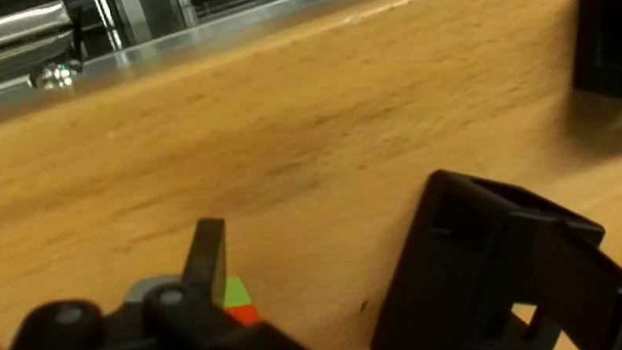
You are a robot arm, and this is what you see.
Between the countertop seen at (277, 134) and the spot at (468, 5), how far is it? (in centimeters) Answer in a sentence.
distance from the spot at (468, 5) to the countertop seen at (277, 134) is roughly 8.2 cm
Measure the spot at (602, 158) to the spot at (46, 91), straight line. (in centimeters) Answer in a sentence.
The distance of the spot at (602, 158) from the spot at (46, 91) is about 22.5 cm.
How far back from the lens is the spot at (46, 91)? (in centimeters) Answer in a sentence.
From where the picture was taken, the spot at (46, 91) is about 19.0 cm away.
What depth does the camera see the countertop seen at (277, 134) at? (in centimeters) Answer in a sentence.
The countertop seen at (277, 134) has a depth from the camera of 19.5 cm.
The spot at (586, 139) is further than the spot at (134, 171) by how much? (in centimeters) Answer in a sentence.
Along the depth axis, the spot at (586, 139) lies beyond the spot at (134, 171) by 6.7 cm.
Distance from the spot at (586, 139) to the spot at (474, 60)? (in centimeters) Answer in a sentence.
In the real scene, the spot at (474, 60) and the spot at (586, 139) are separated by 6.9 cm, point to point.
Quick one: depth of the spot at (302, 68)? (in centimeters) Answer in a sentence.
From where the picture was taken, the spot at (302, 68) is about 19.0 cm away.
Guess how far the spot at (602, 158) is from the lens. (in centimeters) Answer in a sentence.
The spot at (602, 158) appears at a camera distance of 25.4 cm.
